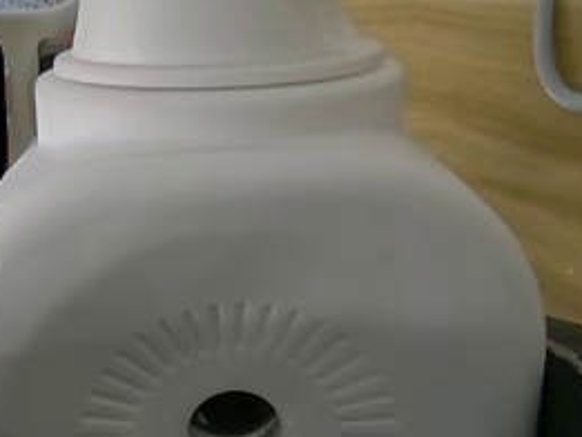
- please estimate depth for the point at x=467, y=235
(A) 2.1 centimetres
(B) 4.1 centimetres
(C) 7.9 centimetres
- C
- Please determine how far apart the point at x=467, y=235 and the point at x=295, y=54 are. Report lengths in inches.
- 0.9 inches.
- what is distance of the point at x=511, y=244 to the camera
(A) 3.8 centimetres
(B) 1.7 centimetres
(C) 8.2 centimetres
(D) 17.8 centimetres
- C
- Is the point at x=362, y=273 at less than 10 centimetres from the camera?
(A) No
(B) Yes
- B
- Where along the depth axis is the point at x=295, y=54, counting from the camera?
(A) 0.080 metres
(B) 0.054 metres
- A
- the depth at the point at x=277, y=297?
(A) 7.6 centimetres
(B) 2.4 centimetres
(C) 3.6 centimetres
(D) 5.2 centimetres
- A
